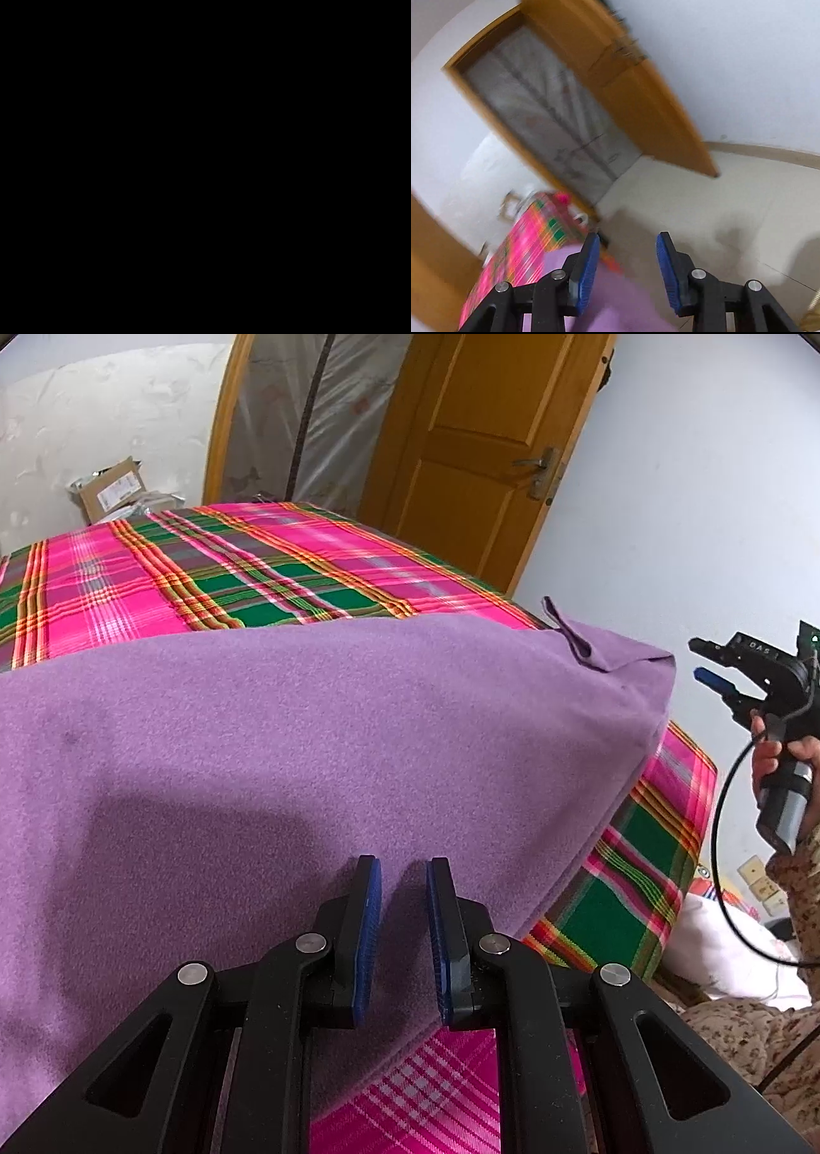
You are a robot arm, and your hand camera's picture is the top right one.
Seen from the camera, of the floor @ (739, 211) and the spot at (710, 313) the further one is the floor @ (739, 211).
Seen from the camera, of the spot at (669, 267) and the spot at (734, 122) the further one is the spot at (734, 122).
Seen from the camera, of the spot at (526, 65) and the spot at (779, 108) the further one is the spot at (526, 65).
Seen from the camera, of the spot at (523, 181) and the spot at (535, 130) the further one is the spot at (535, 130).
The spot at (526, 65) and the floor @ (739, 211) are 203.4cm apart.
